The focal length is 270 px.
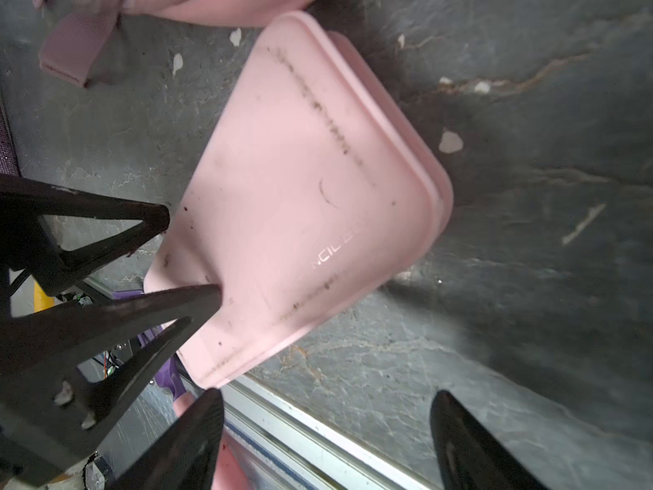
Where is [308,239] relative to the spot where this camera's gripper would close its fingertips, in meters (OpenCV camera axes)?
(-0.010, -0.053, 0.007)

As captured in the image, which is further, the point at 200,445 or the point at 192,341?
the point at 192,341

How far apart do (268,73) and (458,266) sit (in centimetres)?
9.6

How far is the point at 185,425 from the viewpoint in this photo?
8.1cm

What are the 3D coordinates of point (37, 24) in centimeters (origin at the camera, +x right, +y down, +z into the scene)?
(-26.8, -19.1, 26.2)

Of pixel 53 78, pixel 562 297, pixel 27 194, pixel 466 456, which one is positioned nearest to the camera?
pixel 466 456

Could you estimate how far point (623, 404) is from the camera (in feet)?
0.285

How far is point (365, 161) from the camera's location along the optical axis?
85mm

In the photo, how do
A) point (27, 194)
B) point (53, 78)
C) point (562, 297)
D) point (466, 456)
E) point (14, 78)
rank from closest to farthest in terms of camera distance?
point (466, 456), point (562, 297), point (27, 194), point (53, 78), point (14, 78)

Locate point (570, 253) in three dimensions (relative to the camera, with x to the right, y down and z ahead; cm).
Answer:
(7.8, 0.3, 8.5)

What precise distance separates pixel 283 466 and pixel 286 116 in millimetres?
236

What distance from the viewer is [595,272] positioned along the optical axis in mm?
83

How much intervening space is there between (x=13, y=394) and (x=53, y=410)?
1.4cm

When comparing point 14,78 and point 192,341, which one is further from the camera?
point 14,78

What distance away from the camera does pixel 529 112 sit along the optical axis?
0.082 meters

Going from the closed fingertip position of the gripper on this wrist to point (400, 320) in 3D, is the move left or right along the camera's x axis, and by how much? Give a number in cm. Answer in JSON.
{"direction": "right", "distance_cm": 3.1}

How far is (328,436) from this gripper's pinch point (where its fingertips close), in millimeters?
101

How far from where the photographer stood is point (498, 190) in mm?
92

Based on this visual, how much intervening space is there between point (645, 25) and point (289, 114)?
97mm

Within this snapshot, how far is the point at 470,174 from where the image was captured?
9.6cm

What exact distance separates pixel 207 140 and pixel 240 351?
0.117 meters

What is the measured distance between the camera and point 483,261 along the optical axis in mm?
100

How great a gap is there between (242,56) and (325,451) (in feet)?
0.730

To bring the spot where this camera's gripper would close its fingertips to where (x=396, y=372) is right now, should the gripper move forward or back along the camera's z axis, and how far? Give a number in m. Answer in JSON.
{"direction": "forward", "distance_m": 0.039}

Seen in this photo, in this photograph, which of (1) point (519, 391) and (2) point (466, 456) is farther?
(1) point (519, 391)

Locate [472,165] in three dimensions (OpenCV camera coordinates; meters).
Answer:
(0.051, -0.026, 0.094)

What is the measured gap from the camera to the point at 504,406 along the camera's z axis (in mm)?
108
